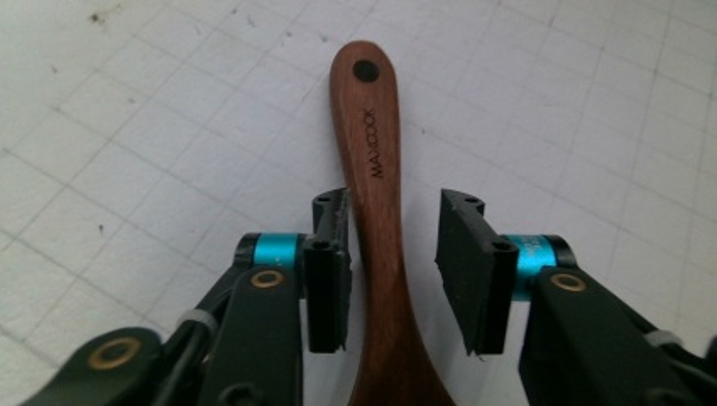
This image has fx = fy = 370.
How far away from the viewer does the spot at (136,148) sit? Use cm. The distance between the lens and the spot at (136,148) is 12.3 cm.
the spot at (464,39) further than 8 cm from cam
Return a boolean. true
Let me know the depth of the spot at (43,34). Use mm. The camera is separated from the spot at (43,34) by 137 mm.
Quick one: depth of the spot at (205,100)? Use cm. The estimated depth of the spot at (205,100) from the camera is 13.2 cm.
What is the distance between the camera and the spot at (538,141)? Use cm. The spot at (538,141) has a depth from the camera of 13.6 cm.
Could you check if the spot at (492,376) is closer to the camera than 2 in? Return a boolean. false
